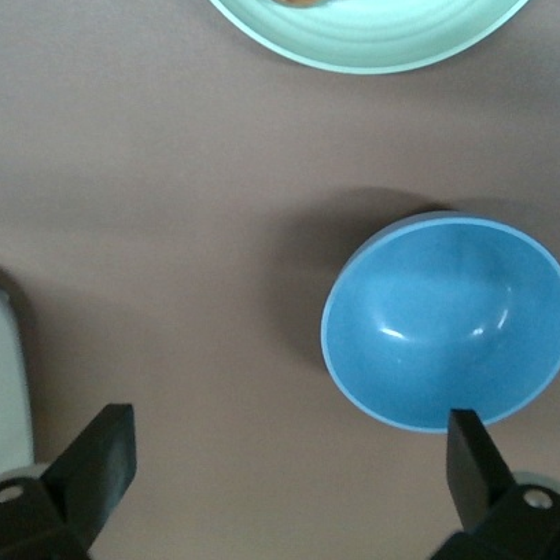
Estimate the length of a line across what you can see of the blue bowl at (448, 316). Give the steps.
Physical size: about 12.9 cm
Edges: (413, 430), (482, 220)
Apparent size = sqrt((482 - 413)^2 + (430 - 220)^2) = 221 px
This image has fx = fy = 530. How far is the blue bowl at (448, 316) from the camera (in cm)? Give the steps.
Distance = focal length * physical size / apparent size = 530 * 12.9 / 221 = 30.9 cm
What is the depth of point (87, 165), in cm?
30.8
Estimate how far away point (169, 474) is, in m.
0.40
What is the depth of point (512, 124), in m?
0.30
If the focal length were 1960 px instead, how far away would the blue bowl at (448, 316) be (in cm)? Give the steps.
Distance = focal length * physical size / apparent size = 1960 * 12.9 / 221 = 114.4 cm
